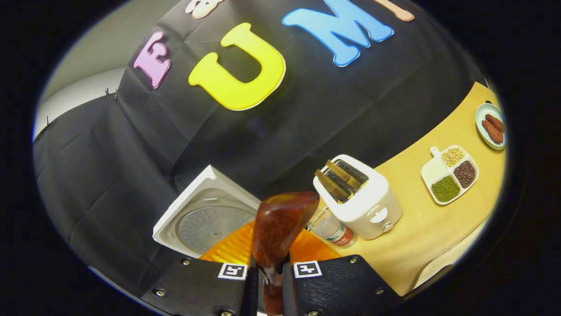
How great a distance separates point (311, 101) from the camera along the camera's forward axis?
461 mm

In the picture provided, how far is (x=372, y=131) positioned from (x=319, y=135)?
18.7 centimetres

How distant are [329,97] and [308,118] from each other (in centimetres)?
10.1

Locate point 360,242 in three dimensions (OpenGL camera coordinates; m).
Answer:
(0.208, -0.243, -0.315)

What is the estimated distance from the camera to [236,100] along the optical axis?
48.3cm

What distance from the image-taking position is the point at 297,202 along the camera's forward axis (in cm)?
6.9

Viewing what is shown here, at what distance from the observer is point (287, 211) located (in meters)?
0.07

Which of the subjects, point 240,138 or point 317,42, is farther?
point 240,138

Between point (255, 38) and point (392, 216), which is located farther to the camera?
point (255, 38)

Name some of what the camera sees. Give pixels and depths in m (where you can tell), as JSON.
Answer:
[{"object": "wooden spoon", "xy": [279, 225], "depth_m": 0.067}, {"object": "white toaster", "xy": [358, 197], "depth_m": 0.260}, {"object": "wooden table", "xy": [420, 230]}, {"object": "small jar", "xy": [330, 229], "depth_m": 0.279}]

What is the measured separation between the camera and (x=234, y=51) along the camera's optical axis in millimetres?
406

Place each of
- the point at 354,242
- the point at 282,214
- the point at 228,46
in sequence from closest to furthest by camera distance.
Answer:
the point at 282,214, the point at 354,242, the point at 228,46

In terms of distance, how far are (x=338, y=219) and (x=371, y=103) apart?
0.40 m

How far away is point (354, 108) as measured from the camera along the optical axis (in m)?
0.44

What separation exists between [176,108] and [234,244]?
0.66 meters

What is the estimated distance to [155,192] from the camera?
1.960 feet

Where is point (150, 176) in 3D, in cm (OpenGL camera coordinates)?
(-62.5, -10.5, -57.3)

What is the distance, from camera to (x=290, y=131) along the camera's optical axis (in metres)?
0.52
